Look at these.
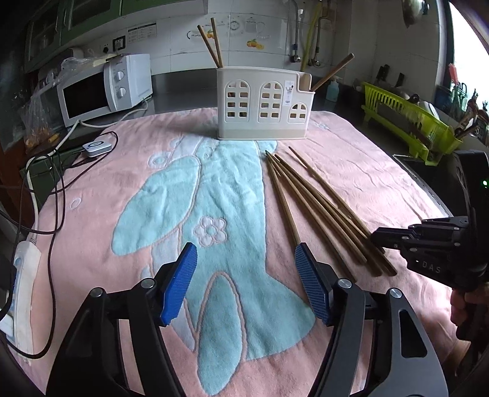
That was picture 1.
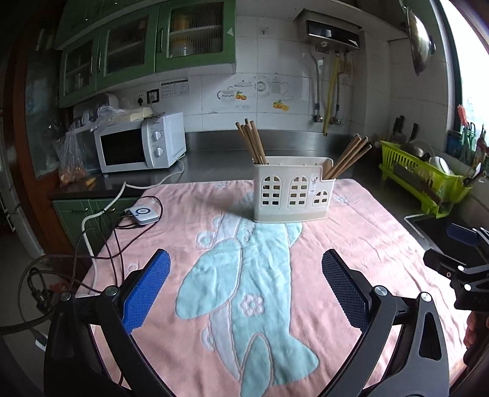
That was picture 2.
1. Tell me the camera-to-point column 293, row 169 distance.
about 0.382 m
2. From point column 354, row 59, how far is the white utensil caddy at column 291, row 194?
about 1.177 m
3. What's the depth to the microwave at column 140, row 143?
about 0.746 m
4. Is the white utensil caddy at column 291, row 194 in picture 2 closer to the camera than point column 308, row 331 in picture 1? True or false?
false
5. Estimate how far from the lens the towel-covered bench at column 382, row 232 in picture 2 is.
about 0.384 m
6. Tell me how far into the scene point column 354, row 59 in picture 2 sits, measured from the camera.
about 0.837 m
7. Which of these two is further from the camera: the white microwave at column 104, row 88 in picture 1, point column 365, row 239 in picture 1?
the white microwave at column 104, row 88 in picture 1
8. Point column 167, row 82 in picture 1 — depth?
about 0.859 m
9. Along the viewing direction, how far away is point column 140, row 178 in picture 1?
about 0.258 m
